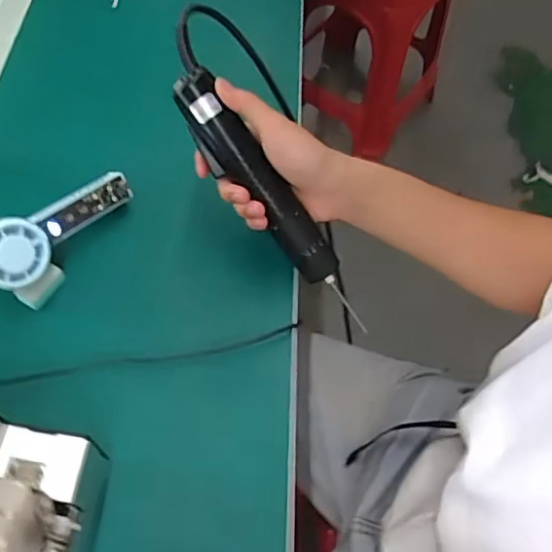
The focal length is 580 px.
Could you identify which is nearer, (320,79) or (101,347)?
(101,347)

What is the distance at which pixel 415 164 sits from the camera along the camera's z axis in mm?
1576

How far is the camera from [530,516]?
0.36 metres

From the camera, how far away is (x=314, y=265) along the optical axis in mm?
490

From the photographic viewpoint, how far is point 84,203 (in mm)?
508

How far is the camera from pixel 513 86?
63.25 inches

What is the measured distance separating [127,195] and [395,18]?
38.23 inches

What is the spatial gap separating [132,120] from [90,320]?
30.6cm

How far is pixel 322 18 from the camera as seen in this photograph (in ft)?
5.08

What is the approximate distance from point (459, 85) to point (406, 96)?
0.681 ft

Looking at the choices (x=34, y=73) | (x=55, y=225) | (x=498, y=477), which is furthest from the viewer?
(x=34, y=73)

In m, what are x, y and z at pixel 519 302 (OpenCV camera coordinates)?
(0.207, 0.021, 0.512)

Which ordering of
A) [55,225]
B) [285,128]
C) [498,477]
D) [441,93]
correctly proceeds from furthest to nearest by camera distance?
1. [441,93]
2. [55,225]
3. [285,128]
4. [498,477]

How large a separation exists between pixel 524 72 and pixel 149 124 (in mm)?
1321

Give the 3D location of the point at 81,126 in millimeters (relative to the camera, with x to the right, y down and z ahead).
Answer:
(-233, -180, 663)

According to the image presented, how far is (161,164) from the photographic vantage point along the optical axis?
0.71 m

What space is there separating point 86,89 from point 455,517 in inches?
22.47

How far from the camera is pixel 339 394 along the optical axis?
676 mm

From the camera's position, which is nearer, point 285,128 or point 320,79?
point 285,128

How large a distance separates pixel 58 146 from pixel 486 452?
1.784 feet

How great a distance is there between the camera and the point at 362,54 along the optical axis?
1.70 meters

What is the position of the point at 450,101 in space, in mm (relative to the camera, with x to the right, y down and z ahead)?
(492, -498, 1643)
